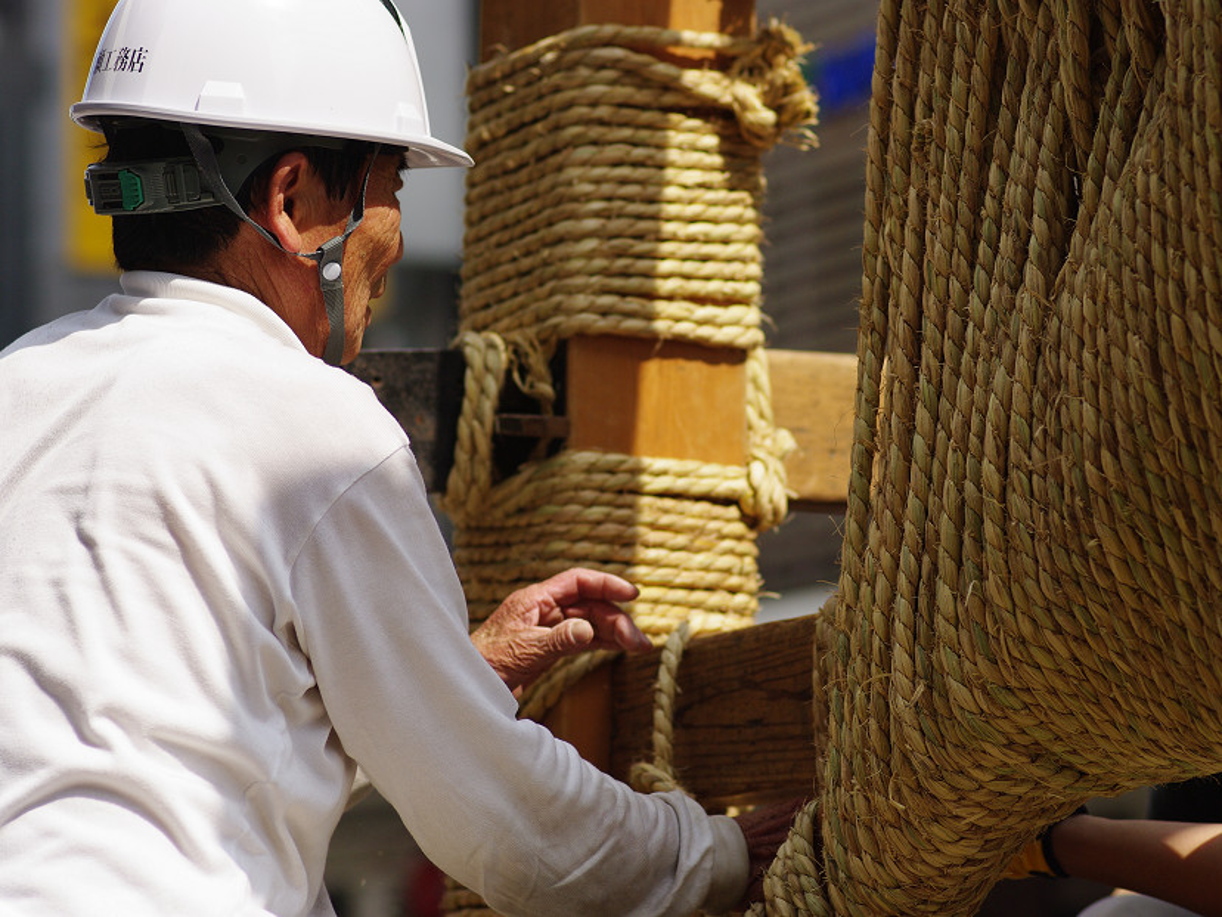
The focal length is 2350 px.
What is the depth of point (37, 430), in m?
1.494
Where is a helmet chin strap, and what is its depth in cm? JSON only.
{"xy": [320, 254], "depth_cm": 165.1}
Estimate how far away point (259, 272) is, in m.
1.629
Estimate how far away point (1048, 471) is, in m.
1.314
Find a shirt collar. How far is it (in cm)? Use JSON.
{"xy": [210, 299], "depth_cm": 158.3}
